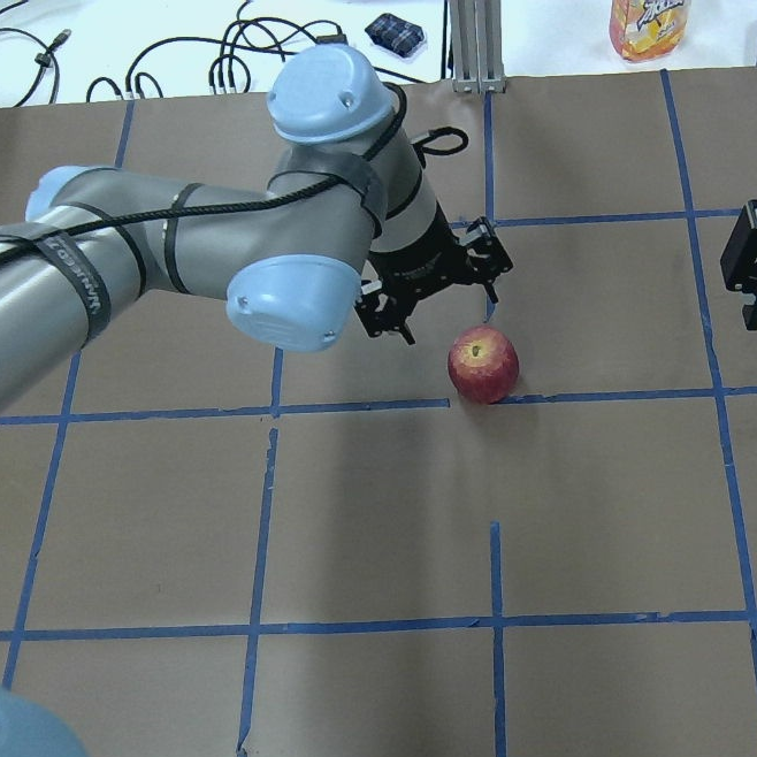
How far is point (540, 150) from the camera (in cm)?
103.3
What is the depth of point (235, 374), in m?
0.914
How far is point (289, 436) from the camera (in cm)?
87.7
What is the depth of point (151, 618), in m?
0.803
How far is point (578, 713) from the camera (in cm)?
74.6
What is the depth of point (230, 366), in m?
0.920
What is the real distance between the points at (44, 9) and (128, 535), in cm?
96.8
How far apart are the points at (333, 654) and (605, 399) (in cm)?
38.6
